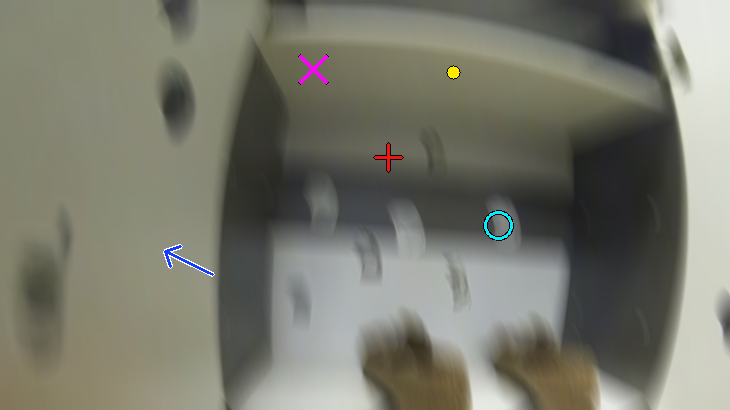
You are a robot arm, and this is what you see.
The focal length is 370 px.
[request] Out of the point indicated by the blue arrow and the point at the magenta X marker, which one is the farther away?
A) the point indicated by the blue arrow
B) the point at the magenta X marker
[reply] B)
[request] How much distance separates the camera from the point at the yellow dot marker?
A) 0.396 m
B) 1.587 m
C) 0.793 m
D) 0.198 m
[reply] A)
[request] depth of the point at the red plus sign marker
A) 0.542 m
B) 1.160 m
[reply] A)
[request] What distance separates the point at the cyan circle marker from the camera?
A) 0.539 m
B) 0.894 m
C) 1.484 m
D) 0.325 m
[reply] A)
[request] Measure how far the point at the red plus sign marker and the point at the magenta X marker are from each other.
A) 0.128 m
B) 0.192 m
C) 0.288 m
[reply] B)
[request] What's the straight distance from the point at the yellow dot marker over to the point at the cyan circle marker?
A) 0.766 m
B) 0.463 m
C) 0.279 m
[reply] C)
